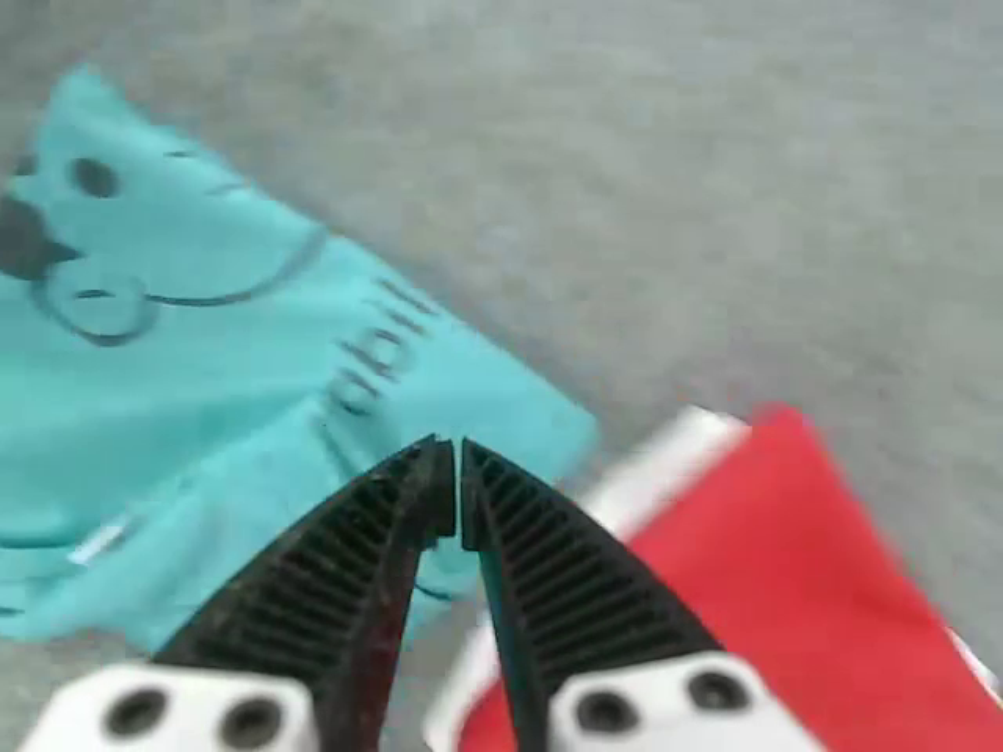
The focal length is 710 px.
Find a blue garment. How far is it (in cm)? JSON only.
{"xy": [213, 359], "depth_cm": 20.8}
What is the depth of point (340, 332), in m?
0.213
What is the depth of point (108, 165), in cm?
19.4
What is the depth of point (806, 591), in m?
0.233
